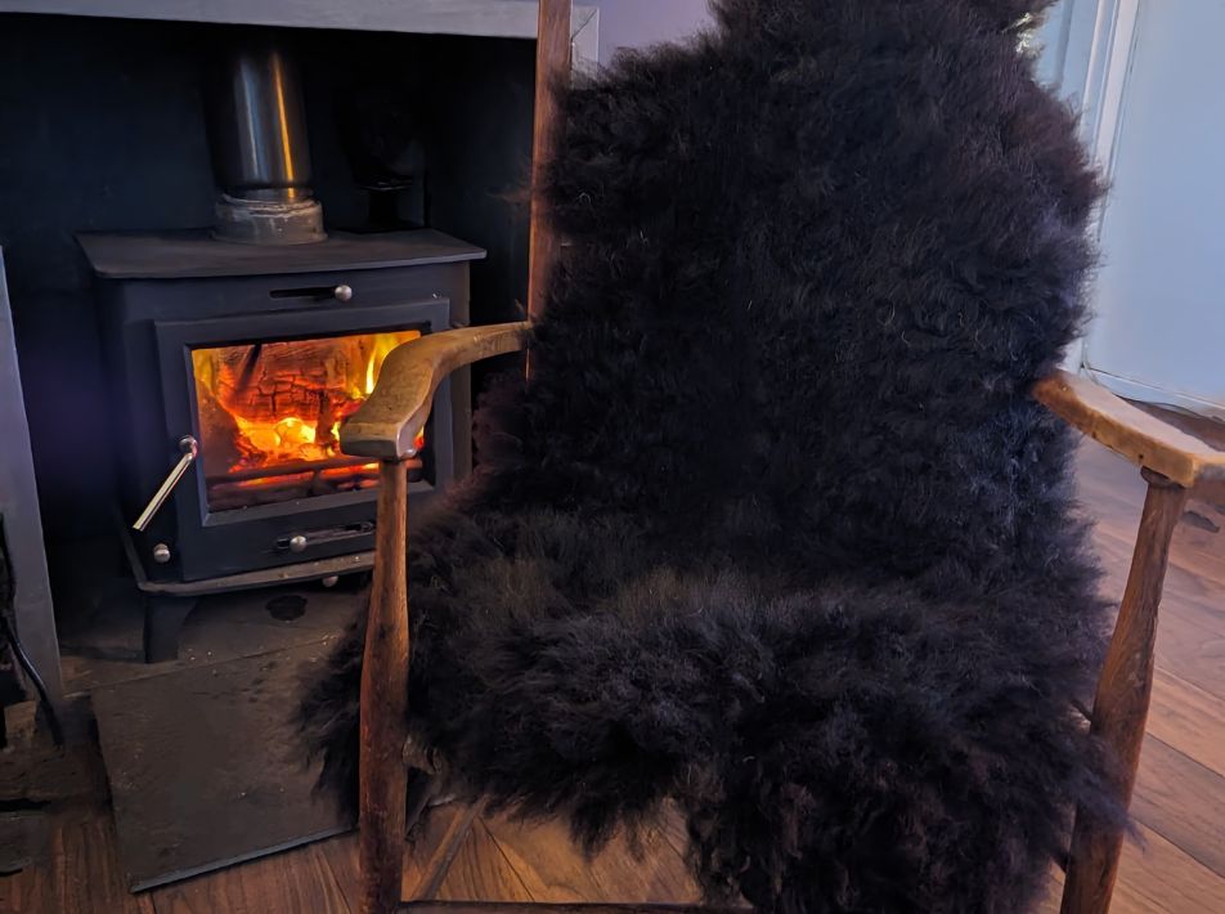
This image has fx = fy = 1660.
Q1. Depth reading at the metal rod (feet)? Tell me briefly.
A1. The depth is 6.3 ft.

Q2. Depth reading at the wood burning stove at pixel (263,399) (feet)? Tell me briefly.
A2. The depth is 6.8 ft.

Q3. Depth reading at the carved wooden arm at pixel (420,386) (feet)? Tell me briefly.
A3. The depth is 4.7 ft.

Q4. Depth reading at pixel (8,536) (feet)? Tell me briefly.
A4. The depth is 6.0 ft.

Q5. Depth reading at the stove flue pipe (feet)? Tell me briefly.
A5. The depth is 6.6 ft.

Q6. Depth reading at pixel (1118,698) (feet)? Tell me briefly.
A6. The depth is 4.6 ft.

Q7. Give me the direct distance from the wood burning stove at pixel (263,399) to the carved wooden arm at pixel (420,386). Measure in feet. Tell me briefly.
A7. About 2.2 ft apart.

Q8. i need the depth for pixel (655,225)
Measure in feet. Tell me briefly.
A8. About 5.5 ft.

